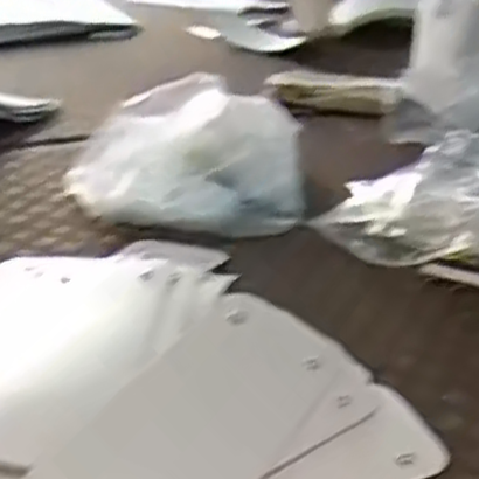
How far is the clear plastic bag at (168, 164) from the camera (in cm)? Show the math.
Opposite edges: (63, 175), (303, 204)
Physical size ≈ 29.2 cm
Apparent size = √((303 - 63)² + (204 - 175)²) = 242 px
Focal length ≈ 860 px
Depth = focal length × physical size / apparent size = 860 × 29.2 / 242 = 103.8 cm
